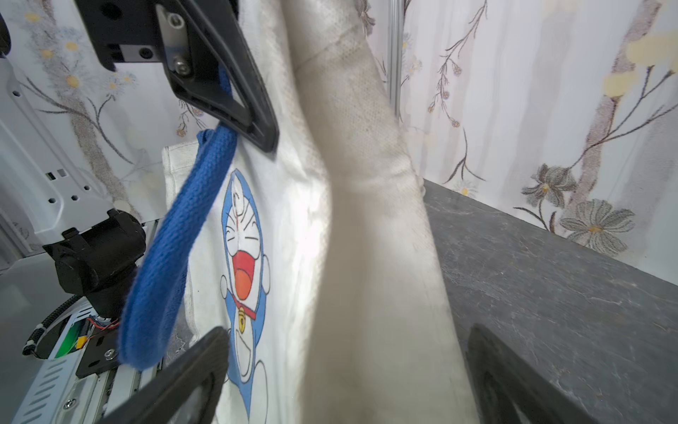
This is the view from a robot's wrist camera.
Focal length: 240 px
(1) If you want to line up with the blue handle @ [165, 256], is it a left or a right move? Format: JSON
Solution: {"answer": "left"}
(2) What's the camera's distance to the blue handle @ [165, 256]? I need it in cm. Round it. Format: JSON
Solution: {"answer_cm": 11}
